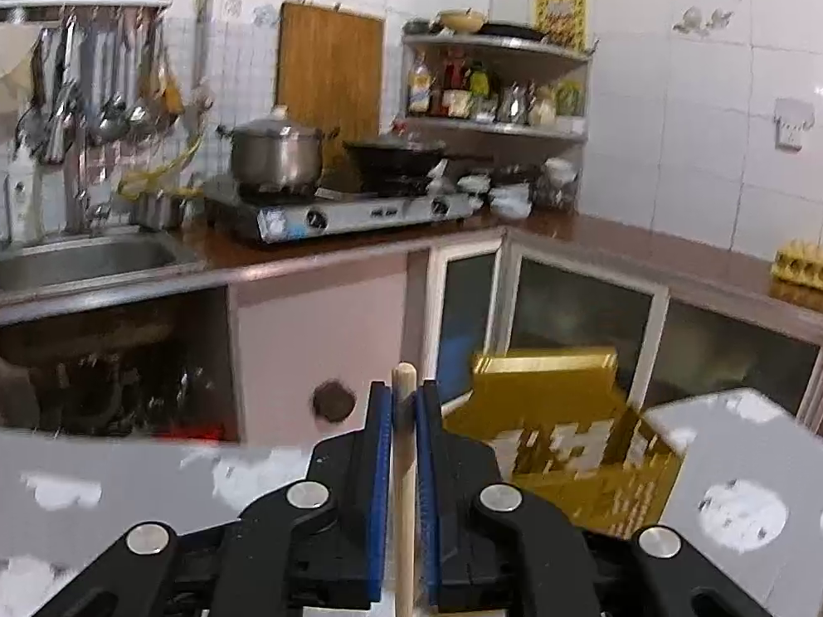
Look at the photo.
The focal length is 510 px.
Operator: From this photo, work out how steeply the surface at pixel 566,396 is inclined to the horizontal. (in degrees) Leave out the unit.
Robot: 86
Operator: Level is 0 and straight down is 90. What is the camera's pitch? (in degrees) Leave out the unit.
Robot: 23
